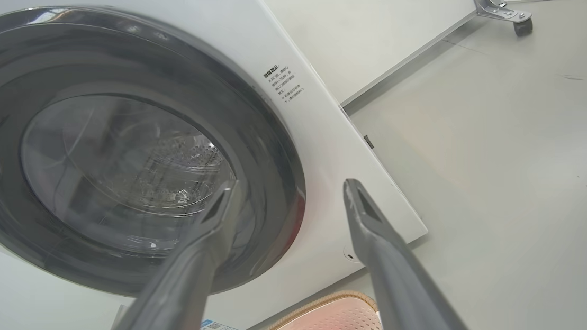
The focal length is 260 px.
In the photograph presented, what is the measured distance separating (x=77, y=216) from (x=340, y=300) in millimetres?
465

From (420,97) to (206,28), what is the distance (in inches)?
32.70

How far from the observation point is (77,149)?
383 mm

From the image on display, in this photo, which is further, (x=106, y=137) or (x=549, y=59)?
(x=549, y=59)

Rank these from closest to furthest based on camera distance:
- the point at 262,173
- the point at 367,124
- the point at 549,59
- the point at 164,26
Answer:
1. the point at 164,26
2. the point at 262,173
3. the point at 549,59
4. the point at 367,124

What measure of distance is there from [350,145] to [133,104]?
302 millimetres

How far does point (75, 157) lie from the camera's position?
39.1 cm

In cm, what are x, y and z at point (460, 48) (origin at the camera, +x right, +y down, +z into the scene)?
(60.9, -42.5, 95.0)

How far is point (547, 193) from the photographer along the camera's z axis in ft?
1.510

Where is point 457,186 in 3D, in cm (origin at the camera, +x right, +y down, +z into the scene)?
(38.3, 5.1, 59.5)

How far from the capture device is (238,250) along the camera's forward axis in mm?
451

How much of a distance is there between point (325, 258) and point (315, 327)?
0.130m

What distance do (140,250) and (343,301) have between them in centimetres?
38.7

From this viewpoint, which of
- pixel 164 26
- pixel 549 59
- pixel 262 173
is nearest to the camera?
pixel 164 26

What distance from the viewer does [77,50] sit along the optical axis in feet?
0.913

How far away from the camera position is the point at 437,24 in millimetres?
897

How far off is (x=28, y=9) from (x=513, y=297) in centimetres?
74.0

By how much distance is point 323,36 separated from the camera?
0.888 metres

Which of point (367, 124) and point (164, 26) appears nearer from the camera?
point (164, 26)

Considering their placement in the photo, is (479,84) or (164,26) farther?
(479,84)

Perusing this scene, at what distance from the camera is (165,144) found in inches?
16.18

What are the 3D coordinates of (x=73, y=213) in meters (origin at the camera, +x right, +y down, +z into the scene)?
(-0.363, 0.081, 0.426)

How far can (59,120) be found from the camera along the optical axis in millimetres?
334
